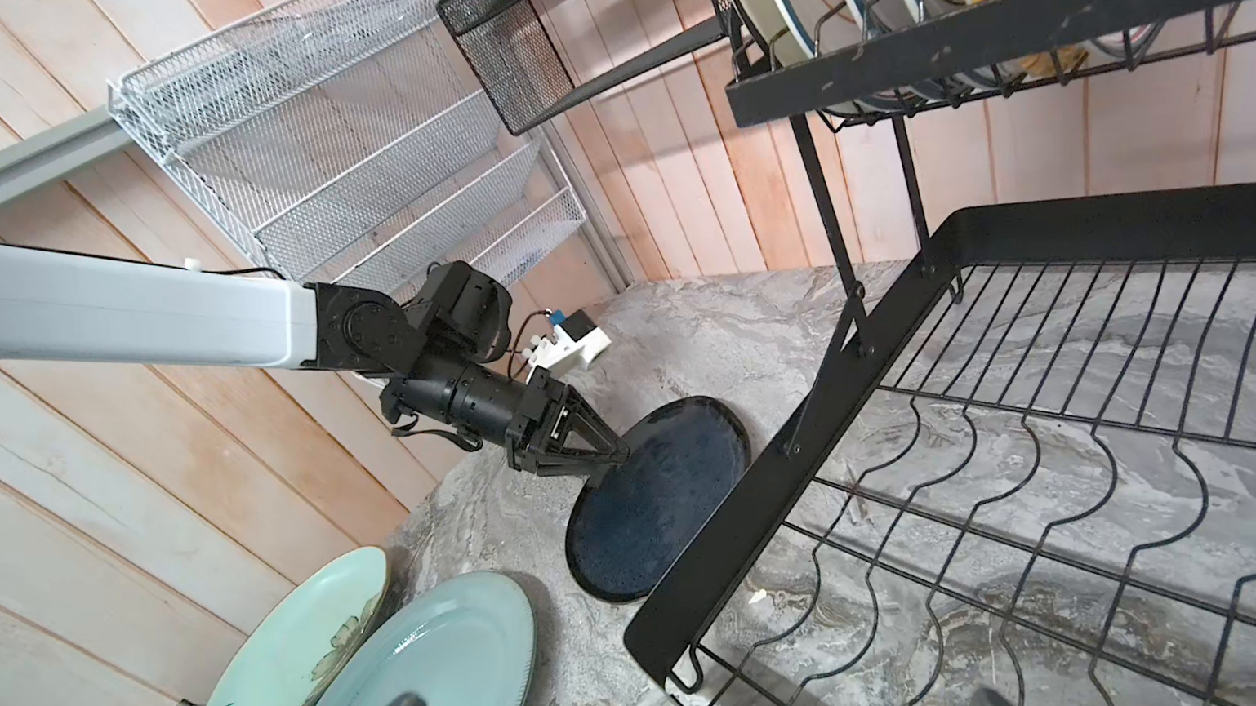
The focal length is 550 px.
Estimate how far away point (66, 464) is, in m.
0.516
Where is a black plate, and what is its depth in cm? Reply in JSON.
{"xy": [641, 508], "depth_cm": 46.7}
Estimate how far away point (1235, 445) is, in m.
0.278
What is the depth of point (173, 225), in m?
0.550
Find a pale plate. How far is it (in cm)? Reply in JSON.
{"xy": [303, 641], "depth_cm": 55.2}
